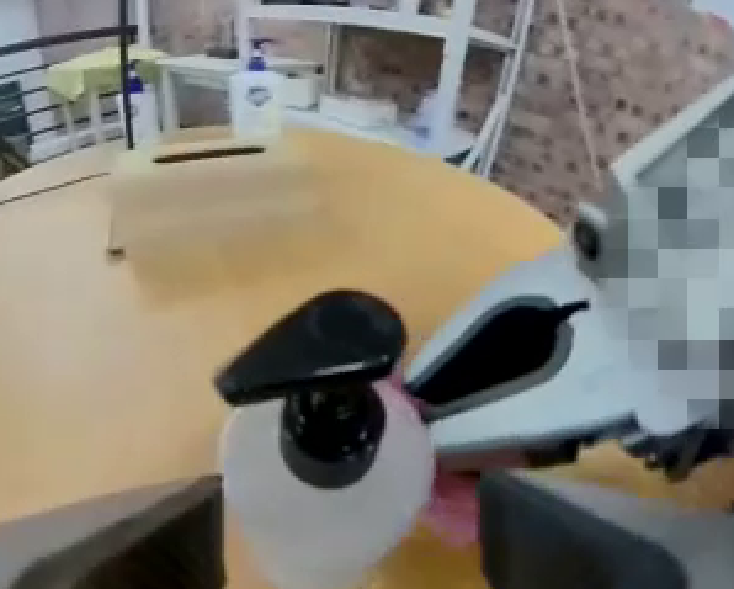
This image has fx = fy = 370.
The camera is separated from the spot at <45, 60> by 2.91 m.
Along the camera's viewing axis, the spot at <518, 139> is 1.43 m out.
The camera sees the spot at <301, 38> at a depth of 1.85 m.
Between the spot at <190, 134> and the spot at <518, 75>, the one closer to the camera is the spot at <190, 134>.
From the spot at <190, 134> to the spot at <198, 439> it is 0.67 m.
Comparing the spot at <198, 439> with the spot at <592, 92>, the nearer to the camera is the spot at <198, 439>.
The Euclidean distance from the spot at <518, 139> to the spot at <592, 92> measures 0.35 m.
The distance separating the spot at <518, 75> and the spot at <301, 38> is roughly 1.26 m.
